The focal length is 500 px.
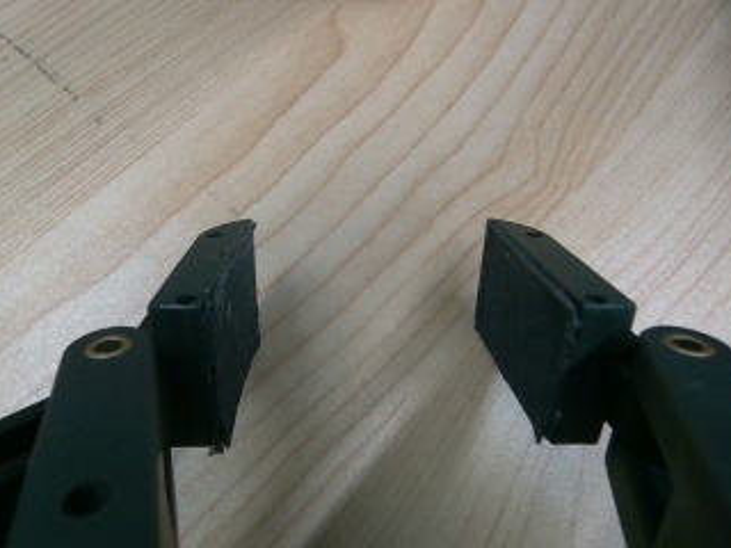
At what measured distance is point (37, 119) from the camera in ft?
0.412

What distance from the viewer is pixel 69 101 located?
0.422 feet

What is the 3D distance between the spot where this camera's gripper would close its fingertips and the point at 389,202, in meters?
0.022

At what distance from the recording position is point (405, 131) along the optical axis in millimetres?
131

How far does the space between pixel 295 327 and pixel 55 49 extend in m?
0.108

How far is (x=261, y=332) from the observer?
0.354 ft

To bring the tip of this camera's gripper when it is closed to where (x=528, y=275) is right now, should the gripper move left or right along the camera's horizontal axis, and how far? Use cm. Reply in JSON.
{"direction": "right", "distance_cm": 2.3}

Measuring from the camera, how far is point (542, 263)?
0.082 metres

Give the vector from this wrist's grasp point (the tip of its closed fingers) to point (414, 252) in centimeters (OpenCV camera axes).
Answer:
(0.8, -0.7, 0.5)

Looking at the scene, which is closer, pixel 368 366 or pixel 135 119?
pixel 368 366

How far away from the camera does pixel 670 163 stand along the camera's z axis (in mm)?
131

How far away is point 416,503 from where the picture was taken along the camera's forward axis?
9.6cm

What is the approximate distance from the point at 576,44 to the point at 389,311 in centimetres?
9.9

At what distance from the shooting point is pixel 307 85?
135mm

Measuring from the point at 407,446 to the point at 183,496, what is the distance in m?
0.045

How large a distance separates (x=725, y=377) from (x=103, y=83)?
0.491ft

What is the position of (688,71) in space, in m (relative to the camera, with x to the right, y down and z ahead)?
(0.091, -0.057, 0.144)

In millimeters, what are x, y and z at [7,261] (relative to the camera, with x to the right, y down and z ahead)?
(-84, -3, 110)

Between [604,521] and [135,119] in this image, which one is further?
[135,119]

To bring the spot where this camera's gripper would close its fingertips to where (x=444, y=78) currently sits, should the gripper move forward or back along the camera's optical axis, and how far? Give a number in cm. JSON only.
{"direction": "forward", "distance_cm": 2.6}

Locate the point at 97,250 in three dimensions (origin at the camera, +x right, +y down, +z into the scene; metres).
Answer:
(-0.063, -0.006, 0.113)

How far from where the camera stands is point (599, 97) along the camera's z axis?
139 millimetres

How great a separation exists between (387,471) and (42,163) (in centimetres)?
11.2

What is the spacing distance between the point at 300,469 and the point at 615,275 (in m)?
0.083

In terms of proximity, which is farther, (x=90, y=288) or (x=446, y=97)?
(x=446, y=97)
